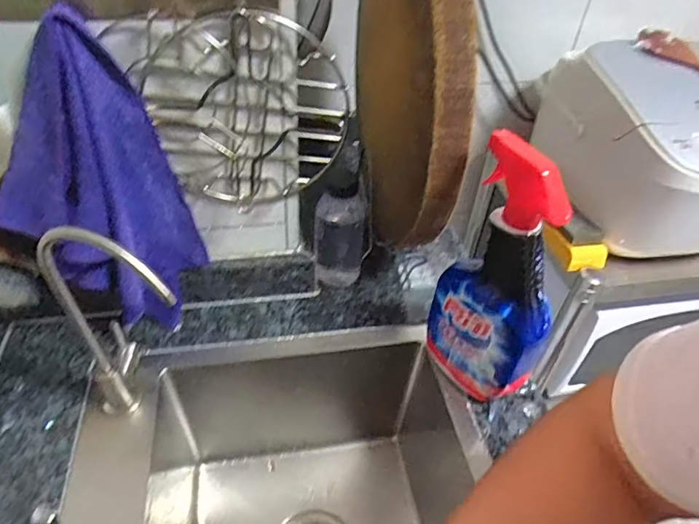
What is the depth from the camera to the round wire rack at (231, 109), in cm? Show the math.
Opposite edges: (142, 97), (349, 97)
Real size across the line of sight ≈ 20.5 cm
Size in the image = 349 - 142 = 207 px
Focal length ≈ 500 px
Depth = focal length × real size / size in the image = 500 × 20.5 / 207 = 49.5 cm
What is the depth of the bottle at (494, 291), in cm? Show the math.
Opposite edges: (542, 153), (462, 392)
Real size across the line of sight ≈ 25.0 cm
Size in the image = √((542 - 462)² + (392 - 153)²) = 252 px
Depth = focal length × real size / size in the image = 500 × 25.0 / 252 = 49.6 cm
